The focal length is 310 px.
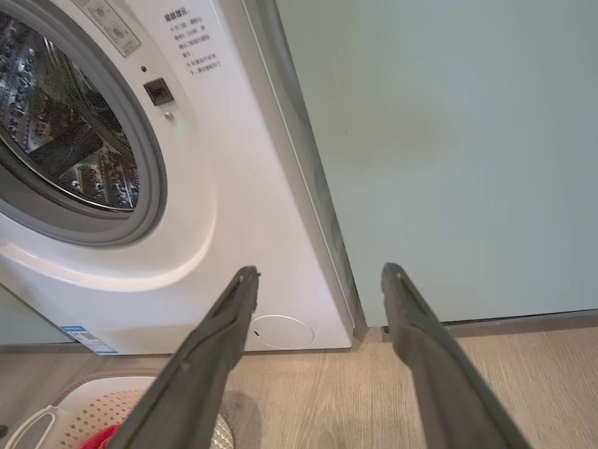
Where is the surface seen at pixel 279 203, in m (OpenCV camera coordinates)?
(-0.021, -0.022, 0.338)

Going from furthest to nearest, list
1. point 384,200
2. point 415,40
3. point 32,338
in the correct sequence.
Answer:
point 32,338 > point 384,200 > point 415,40

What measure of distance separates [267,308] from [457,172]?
1.081 feet

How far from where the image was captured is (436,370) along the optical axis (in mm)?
66

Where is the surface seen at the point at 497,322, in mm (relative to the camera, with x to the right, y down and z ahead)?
(316, 156, 463)

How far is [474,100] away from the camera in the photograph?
248mm

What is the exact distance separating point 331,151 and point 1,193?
18.57 inches

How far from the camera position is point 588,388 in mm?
386

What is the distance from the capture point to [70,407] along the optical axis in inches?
19.11

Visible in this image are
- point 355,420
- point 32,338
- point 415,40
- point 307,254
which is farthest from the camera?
point 32,338

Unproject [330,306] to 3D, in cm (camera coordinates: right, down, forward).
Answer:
(4.7, 12.2, 44.9)

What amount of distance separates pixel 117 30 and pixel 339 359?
54.2 centimetres

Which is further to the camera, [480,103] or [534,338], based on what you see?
[534,338]

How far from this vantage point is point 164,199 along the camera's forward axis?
0.393 meters

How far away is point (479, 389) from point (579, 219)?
1.197 ft

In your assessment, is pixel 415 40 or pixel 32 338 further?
pixel 32 338

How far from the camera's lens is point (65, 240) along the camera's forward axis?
46.4cm

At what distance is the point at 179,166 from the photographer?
13.72 inches

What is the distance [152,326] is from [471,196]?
1.837 feet

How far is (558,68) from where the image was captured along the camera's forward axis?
223mm

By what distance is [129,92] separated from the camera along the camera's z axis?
0.304 m

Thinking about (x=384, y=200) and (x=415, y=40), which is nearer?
(x=415, y=40)

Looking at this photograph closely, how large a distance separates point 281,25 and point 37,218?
44.3cm
